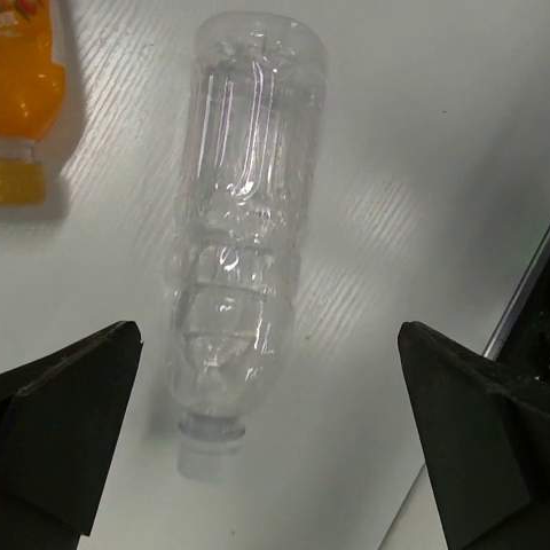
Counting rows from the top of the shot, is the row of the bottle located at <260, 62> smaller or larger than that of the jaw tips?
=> The row number is smaller for the bottle located at <260, 62>.
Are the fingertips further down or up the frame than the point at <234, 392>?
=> The fingertips are further up in the frame.
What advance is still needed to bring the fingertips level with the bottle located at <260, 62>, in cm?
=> About 15.9 centimetres along the axis.
